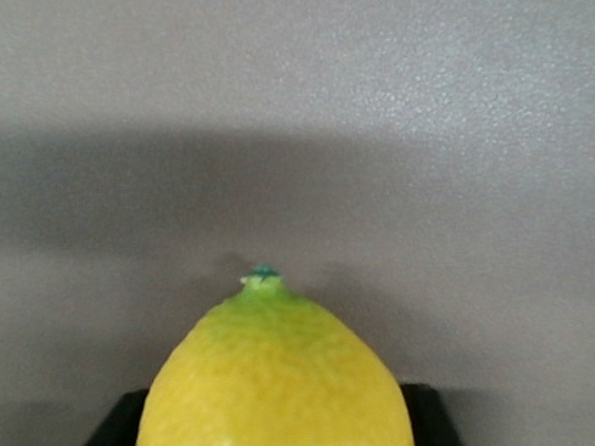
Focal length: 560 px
Q1. Depth ordering question: the lemon near x=274, y=412 in front of the spot at x=413, y=299 relative to the camera? Yes or no?
A1. Yes

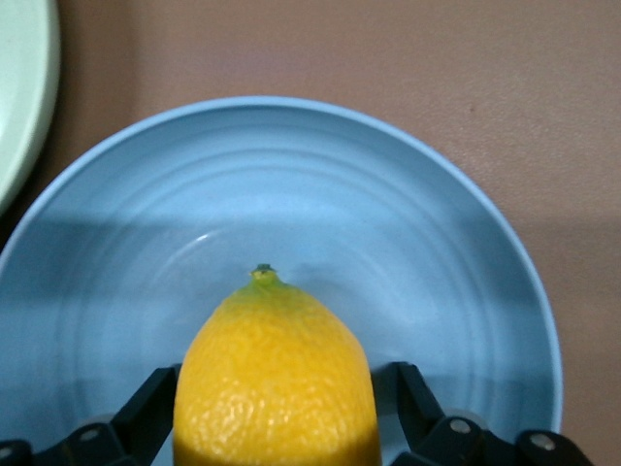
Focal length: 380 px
Q2. Depth ordering question: the yellow lemon near x=277, y=378 in front of the blue plate near x=407, y=244 relative to the camera? Yes or no?
A2. Yes

